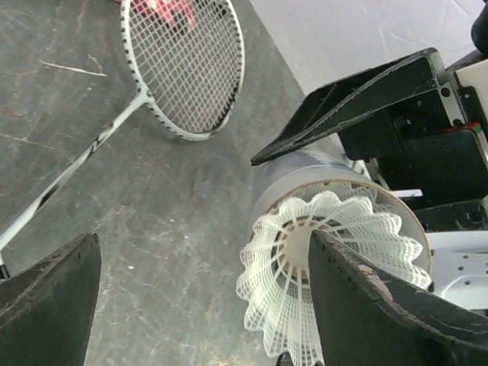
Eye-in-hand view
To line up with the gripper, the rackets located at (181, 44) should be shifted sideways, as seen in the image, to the right.
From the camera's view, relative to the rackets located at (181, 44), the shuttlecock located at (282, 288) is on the right.
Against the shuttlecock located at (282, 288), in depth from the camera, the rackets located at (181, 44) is farther.
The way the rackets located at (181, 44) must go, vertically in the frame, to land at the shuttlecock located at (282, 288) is down.
